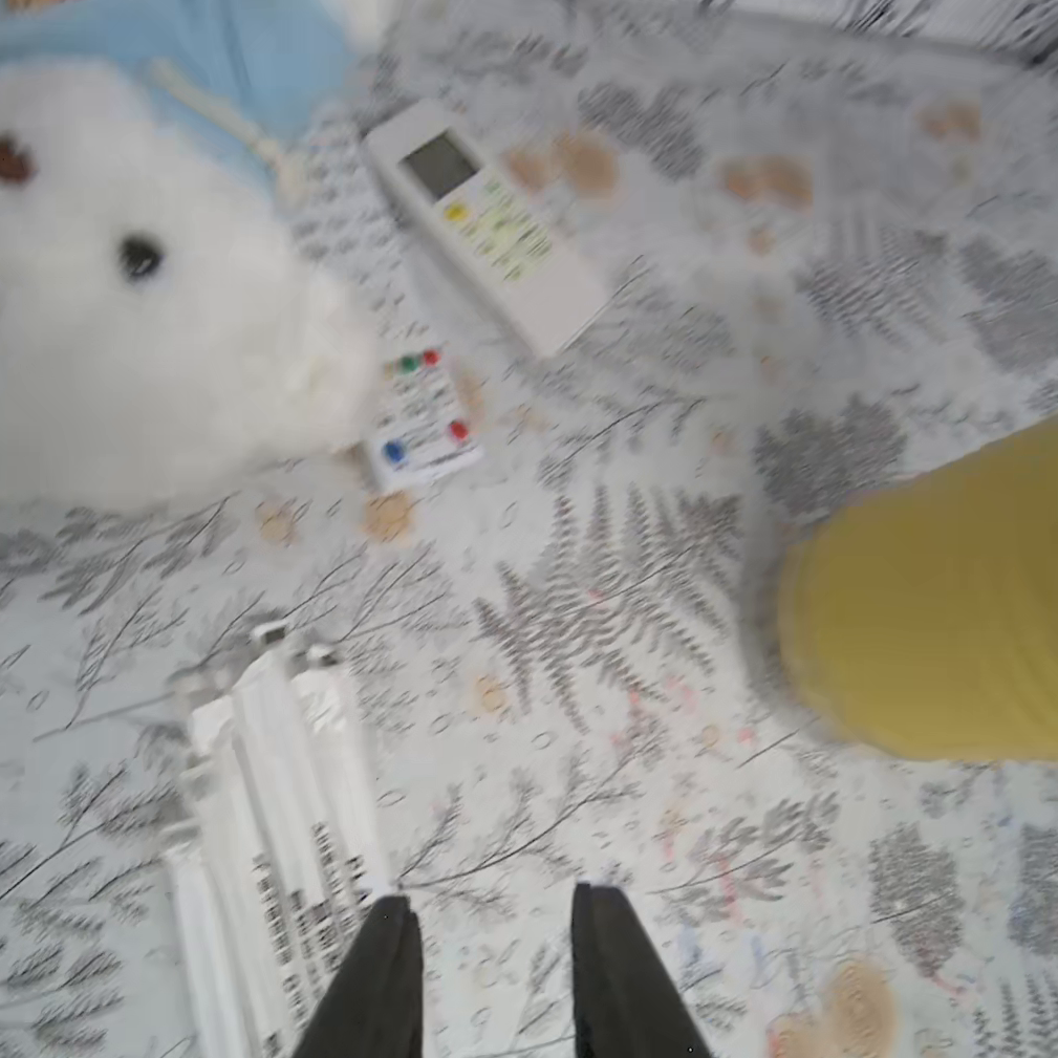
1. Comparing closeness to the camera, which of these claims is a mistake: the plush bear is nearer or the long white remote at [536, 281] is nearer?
The long white remote is nearer.
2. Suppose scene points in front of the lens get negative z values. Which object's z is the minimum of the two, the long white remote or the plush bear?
The long white remote.
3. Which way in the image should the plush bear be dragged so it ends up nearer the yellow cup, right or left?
Right.
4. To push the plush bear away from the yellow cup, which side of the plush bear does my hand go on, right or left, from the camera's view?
Right.
